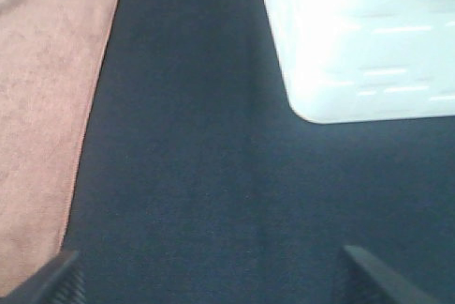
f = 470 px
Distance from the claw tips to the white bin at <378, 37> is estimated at 30.7 cm.
